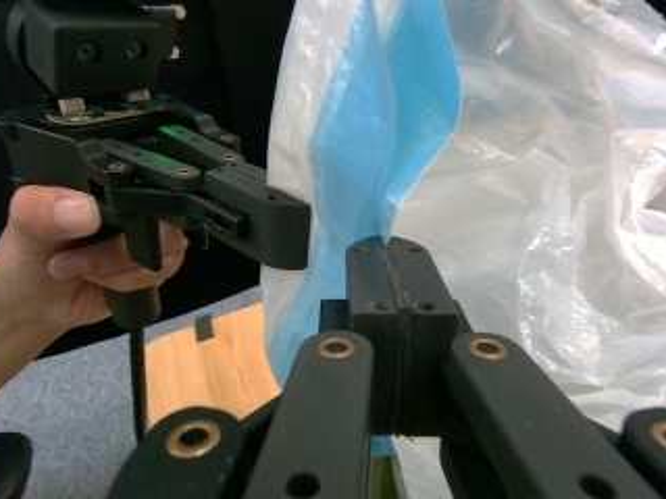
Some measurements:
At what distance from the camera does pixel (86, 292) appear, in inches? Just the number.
9.1
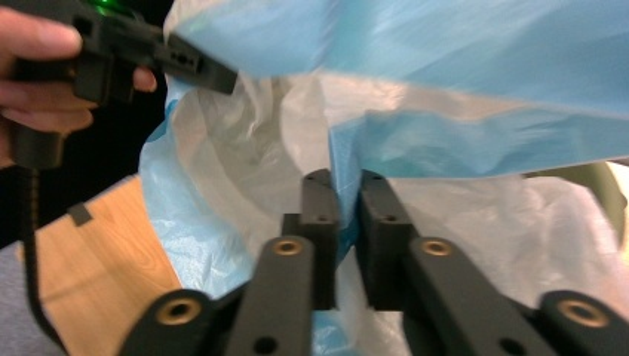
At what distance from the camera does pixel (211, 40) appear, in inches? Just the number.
6.4
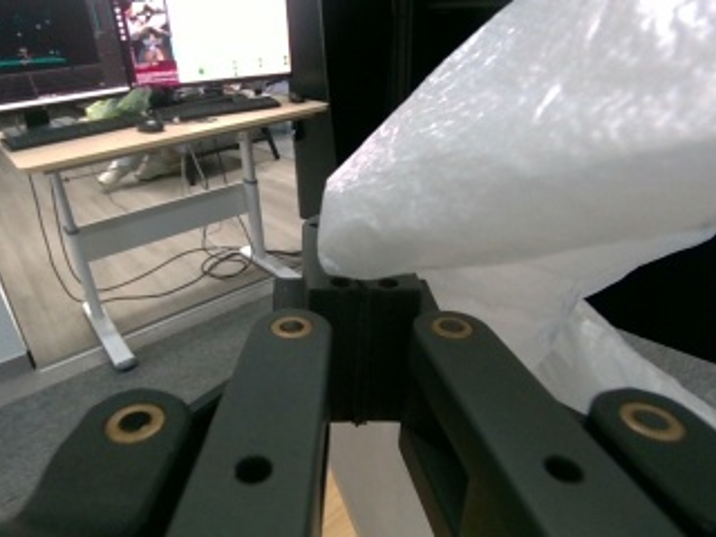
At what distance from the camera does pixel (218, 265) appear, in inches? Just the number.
86.1
